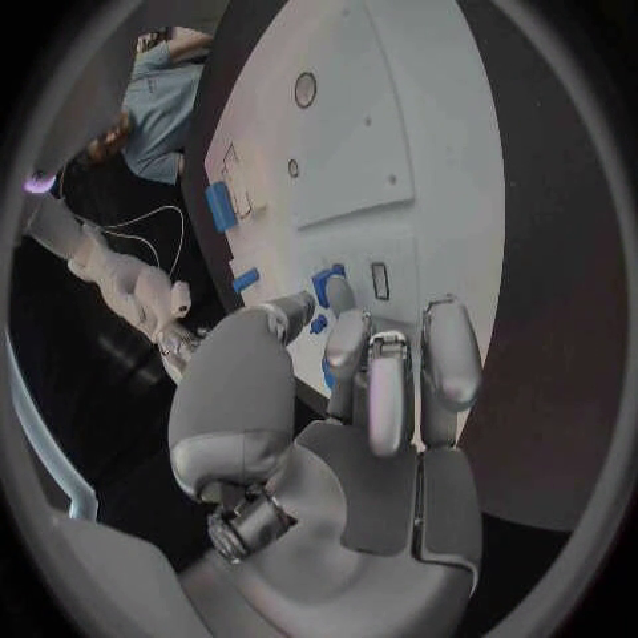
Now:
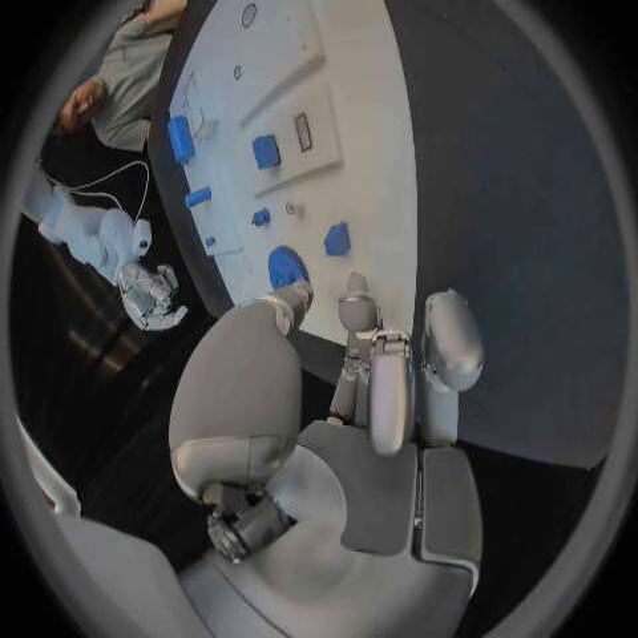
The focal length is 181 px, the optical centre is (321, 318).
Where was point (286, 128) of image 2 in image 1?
[360, 266]
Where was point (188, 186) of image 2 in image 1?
[231, 254]
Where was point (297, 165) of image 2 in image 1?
[369, 307]
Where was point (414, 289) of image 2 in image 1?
[463, 422]
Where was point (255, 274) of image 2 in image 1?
[307, 360]
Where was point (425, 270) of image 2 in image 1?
[476, 413]
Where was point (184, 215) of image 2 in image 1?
[224, 271]
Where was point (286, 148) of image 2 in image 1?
[358, 285]
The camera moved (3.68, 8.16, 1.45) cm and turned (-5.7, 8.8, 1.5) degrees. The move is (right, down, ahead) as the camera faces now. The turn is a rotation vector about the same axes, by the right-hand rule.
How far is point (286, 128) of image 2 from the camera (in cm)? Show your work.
In image 1: (360, 266)
Lens distortion: too large to triangulate
Depth by eye ≈ 11.6 cm
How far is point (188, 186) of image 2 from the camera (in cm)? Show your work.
In image 1: (231, 254)
Lens distortion: too large to triangulate
Depth by eye ≈ 27.3 cm
